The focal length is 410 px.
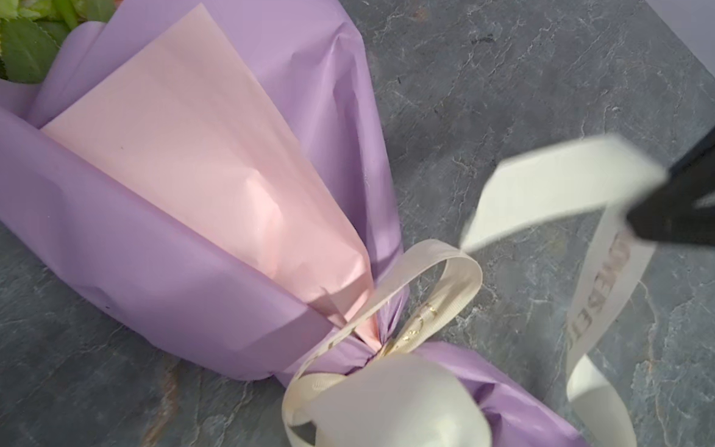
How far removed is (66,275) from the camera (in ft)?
0.601

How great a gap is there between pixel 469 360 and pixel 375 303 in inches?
2.14

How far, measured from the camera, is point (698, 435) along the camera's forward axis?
10.22 inches

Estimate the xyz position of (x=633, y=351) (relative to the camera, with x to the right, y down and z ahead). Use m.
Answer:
(0.198, 0.086, 0.273)

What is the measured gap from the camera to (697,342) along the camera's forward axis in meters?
0.288

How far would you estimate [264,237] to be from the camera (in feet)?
0.617

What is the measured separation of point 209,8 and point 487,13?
0.922 feet

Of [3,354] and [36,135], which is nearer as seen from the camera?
[36,135]

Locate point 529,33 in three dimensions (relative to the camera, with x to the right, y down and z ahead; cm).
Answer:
(16.6, -17.0, 37.8)

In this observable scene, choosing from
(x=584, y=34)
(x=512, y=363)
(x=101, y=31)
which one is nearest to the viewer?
(x=101, y=31)

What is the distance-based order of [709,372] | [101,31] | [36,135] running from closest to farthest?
[36,135]
[101,31]
[709,372]

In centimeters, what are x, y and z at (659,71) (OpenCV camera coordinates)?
(32.8, -15.4, 41.0)

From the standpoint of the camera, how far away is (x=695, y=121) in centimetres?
39.1

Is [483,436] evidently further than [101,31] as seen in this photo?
No

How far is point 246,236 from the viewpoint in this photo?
0.186 m

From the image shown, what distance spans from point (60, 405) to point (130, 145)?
117 mm

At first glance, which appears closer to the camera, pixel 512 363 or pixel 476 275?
pixel 476 275

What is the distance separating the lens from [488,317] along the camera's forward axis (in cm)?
26.0

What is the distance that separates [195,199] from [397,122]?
0.167 m

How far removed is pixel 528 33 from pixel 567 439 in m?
0.334

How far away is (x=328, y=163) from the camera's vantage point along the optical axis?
8.85 inches

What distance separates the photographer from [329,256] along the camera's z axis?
189 mm
